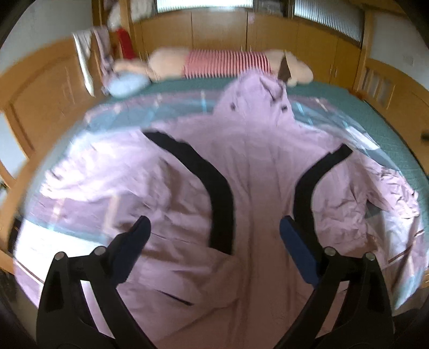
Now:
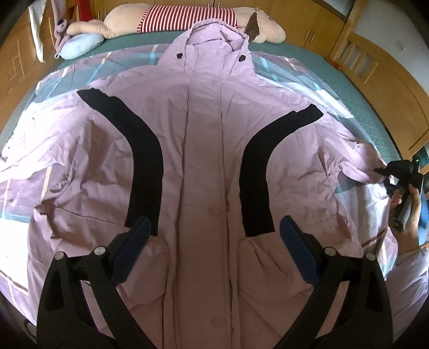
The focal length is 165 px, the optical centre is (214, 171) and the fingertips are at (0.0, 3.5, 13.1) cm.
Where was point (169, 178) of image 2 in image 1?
[241, 211]
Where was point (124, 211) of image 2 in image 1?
[207, 236]
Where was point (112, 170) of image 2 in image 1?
[191, 203]
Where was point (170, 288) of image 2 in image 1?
[242, 294]
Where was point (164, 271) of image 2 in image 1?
[238, 281]
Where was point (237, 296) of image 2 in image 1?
[294, 299]
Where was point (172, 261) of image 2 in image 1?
[245, 273]
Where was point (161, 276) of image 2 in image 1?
[236, 285]
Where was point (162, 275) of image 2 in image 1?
[237, 284]
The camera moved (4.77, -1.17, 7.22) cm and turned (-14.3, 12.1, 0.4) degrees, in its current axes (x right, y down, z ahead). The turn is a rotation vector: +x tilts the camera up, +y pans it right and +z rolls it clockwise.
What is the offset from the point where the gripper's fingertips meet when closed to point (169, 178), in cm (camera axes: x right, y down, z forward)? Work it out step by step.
In image 1: (241, 211)
Lens distortion: small
Corrected for the turn = (241, 211) rotated by (14.3, -12.1, -0.4) degrees = (206, 169)
Parallax in x = 206 - 169 = 37 px
Pixels from centre = 206 - 214 = -8 px
Depth = (focal length · move right - pixels from centre · move ahead) / parallax = (165 · 4.77 - (-8) · 7.22) / 37 = (787.05 - (-57.76)) / 37 = 844.81 / 37 = 22.8 cm
Right of the camera ≈ -6.4 cm
Down from the camera ≈ 1.0 cm
From the fingertips = (right, down, depth) - fingertips = (-6.4, 1.0, 22.8) - (0.0, 3.5, 13.1) = (-6.4, -2.5, 9.7) cm
Would closing now pinch that exact spot? no
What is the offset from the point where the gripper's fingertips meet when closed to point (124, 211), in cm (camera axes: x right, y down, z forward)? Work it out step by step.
In image 1: (207, 236)
Lens distortion: too large to triangulate
Estimated depth ≈ 18.3 cm
Right of the camera ≈ -11.4 cm
Down from the camera ≈ 5.1 cm
From the fingertips = (right, down, depth) - fingertips = (-11.4, 5.1, 18.3) - (0.0, 3.5, 13.1) = (-11.4, 1.6, 5.2) cm
Would closing now pinch that exact spot? no
